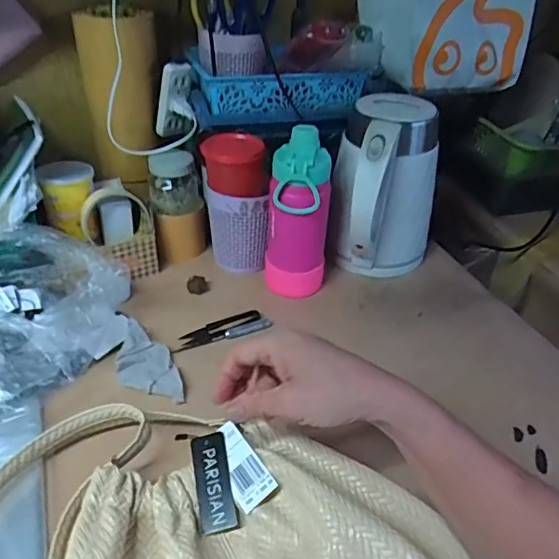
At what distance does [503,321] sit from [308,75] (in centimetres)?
40.8

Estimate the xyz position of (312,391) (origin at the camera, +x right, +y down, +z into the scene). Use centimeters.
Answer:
(2.3, 7.6, 35.1)

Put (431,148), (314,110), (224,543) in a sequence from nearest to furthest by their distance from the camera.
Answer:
(224,543), (431,148), (314,110)

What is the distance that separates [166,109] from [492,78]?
1.580 feet

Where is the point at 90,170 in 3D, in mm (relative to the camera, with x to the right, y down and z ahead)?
(-248, -144, 675)

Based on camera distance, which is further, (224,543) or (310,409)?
(224,543)

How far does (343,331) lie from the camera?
662 mm

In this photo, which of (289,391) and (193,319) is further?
(193,319)

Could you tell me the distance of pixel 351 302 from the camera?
26.73 inches

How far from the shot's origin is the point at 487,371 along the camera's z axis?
59.7 centimetres

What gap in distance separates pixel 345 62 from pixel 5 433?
0.58 meters

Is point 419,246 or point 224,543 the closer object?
point 224,543

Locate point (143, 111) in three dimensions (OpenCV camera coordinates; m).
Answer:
(-0.188, -0.232, 0.711)

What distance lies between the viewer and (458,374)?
60.5 centimetres

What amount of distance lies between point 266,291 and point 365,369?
341 mm

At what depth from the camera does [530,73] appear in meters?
0.91

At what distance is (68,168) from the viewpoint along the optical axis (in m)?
0.67

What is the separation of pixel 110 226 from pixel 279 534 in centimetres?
46.7

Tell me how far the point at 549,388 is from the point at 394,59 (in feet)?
1.58

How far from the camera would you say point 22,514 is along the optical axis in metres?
0.43

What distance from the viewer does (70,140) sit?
0.79 m

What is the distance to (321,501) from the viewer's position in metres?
0.37

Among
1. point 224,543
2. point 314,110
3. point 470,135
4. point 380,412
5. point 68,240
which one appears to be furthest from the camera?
point 470,135
